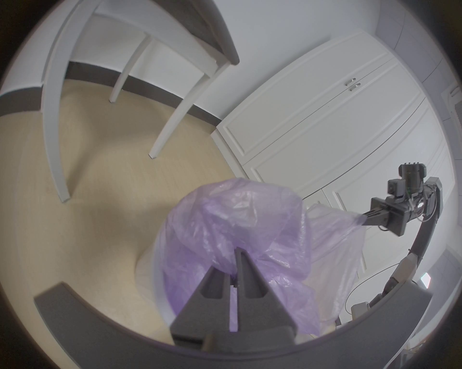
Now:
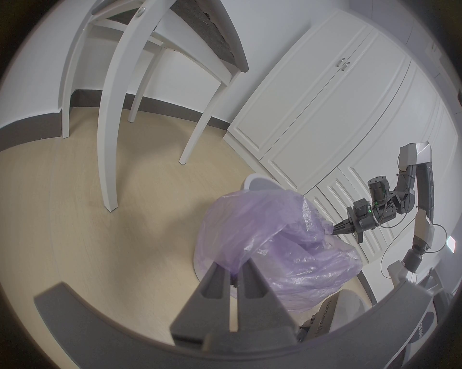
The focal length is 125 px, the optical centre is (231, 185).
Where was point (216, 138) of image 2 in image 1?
[203, 134]
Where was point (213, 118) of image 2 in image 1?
[204, 111]
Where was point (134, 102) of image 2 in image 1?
[119, 80]
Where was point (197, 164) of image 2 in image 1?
[170, 160]
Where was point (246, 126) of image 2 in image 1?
[236, 127]
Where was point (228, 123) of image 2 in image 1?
[219, 120]
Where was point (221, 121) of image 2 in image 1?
[212, 116]
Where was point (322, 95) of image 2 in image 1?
[322, 110]
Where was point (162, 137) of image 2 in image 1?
[140, 123]
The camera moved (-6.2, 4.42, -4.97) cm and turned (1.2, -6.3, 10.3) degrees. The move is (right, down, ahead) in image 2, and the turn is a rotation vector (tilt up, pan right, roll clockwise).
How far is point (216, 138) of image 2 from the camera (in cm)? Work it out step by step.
Same point in image 1: (203, 134)
Lens distortion: small
With the camera's turn undone = (203, 134) rotated by (-1.2, 6.3, -10.3) degrees = (209, 143)
Shift in x = 209 − 216 = -7 px, too small to triangulate
Estimated depth ≈ 97.8 cm
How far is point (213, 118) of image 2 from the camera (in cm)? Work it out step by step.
Same point in image 1: (204, 111)
Lens distortion: too large to triangulate
Estimated depth ≈ 107.8 cm
